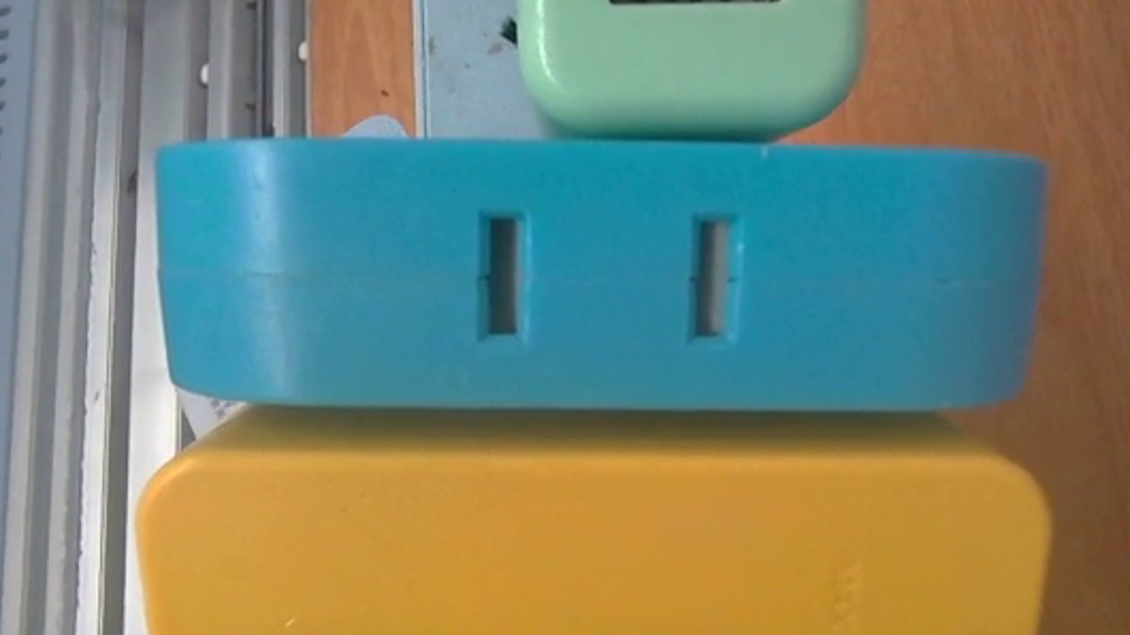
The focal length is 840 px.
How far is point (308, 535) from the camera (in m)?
0.056
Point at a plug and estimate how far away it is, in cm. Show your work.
Pixel: (685, 15)
Opposite edges: (519, 13), (862, 13)
Span in the image = 862 - 519 = 343 px
True span ~ 2.5 cm
Distance from the camera = focal length * true span / span in the image = 840 * 2.5 / 343 = 6.1 cm
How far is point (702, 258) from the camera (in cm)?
5.4
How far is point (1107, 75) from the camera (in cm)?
25.0
